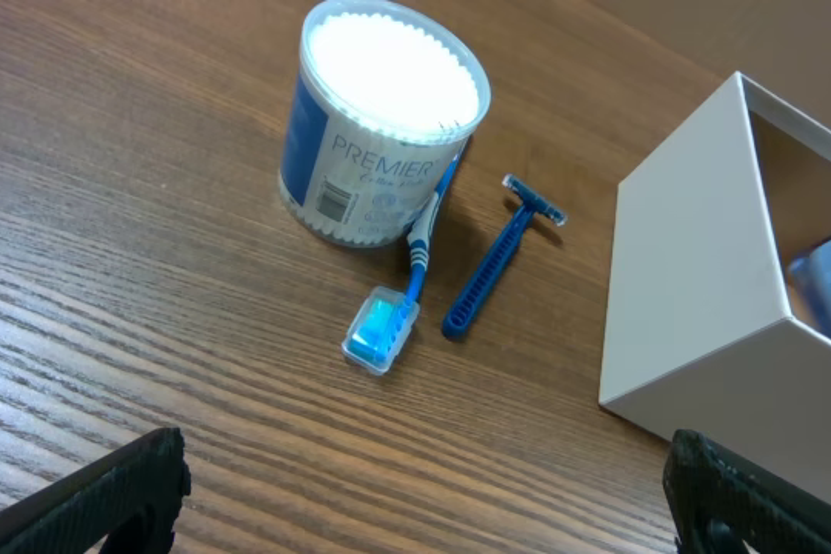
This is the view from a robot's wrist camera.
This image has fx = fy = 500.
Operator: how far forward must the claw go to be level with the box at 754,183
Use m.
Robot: approximately 0.146 m
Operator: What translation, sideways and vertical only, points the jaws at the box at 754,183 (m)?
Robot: 0.145 m to the right; 0.013 m up
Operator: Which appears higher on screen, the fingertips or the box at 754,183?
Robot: the box at 754,183
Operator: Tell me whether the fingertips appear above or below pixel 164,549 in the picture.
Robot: above
